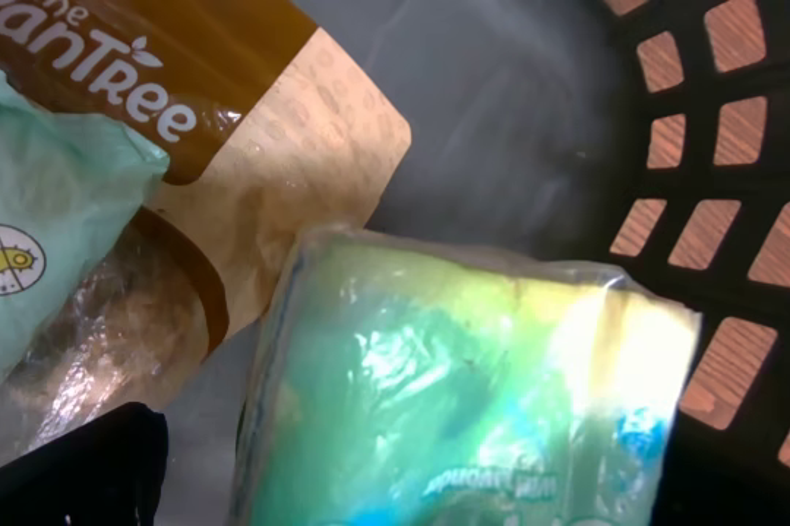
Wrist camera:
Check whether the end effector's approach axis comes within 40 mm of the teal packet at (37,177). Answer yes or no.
no
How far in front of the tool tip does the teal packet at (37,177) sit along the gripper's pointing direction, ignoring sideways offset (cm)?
1.2 cm
